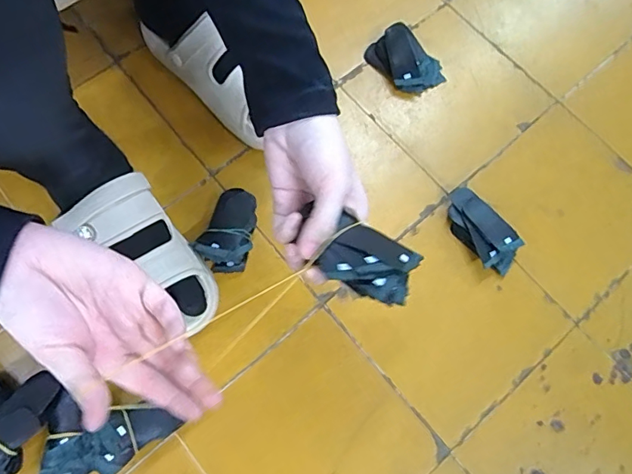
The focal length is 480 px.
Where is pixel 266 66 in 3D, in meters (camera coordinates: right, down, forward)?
(-0.035, -0.120, 0.338)

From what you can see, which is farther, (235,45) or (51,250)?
(235,45)

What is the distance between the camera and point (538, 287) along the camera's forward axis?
0.540 meters

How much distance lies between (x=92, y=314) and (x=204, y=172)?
0.291 m

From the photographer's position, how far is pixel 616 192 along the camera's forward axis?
569 mm

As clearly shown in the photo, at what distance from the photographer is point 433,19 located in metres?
0.640

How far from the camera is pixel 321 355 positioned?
0.519 metres

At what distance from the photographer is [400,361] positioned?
0.515m

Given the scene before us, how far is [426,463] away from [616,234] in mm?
338

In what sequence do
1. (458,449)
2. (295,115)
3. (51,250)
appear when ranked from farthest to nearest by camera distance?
(458,449) → (295,115) → (51,250)

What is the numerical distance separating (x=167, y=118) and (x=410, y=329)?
0.383 metres

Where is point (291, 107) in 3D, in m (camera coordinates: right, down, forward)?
(-0.017, -0.092, 0.339)

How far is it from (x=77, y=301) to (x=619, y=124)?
748 millimetres

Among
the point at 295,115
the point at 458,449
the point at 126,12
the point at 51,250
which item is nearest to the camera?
the point at 51,250

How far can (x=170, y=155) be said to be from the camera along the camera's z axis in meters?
0.574

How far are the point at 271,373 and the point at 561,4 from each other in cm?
61.3

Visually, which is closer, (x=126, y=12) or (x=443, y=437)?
(x=443, y=437)

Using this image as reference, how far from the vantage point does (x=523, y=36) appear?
631 millimetres

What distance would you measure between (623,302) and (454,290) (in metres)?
0.188

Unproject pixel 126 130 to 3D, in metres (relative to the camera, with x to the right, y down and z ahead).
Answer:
(-0.230, -0.129, 0.582)

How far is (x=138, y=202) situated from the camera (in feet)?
1.550

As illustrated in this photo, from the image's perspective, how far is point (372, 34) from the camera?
677 millimetres

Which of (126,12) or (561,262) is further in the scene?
(126,12)
